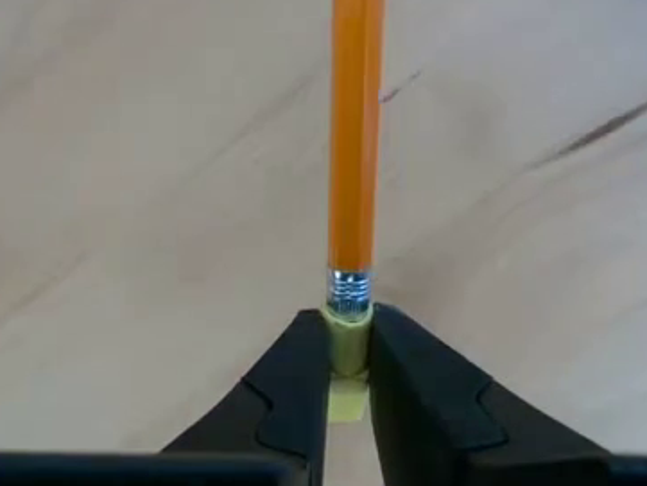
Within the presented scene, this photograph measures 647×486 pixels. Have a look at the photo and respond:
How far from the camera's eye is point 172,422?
0.153 m

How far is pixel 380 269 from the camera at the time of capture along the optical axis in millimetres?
152

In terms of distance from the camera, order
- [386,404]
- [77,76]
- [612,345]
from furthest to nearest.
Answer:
[612,345] → [77,76] → [386,404]

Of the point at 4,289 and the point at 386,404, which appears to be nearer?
the point at 386,404

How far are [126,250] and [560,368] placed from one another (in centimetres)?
11.8

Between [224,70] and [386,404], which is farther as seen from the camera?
[224,70]

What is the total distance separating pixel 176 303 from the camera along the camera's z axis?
14.8cm

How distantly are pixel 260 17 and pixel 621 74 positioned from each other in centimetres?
9.0

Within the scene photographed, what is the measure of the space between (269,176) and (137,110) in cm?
3.7

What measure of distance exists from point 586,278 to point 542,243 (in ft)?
0.051

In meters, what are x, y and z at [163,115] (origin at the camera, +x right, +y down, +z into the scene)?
(-0.040, -0.032, 0.140)

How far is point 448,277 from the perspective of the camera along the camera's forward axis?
0.505 feet

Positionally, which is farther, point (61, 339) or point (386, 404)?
point (61, 339)

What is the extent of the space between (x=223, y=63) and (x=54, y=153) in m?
0.048

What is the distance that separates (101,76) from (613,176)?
13.1 cm

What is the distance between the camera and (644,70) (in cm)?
14.9

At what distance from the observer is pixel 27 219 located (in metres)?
0.140

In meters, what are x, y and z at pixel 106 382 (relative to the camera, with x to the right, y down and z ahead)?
(-0.057, 0.037, 0.148)

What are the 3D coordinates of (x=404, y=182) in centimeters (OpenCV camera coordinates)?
(2.0, -1.5, 14.9)

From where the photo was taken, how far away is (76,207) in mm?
141

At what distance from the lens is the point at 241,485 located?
0.034 meters

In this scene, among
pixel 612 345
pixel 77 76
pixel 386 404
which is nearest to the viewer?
pixel 386 404

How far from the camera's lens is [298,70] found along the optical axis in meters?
0.142
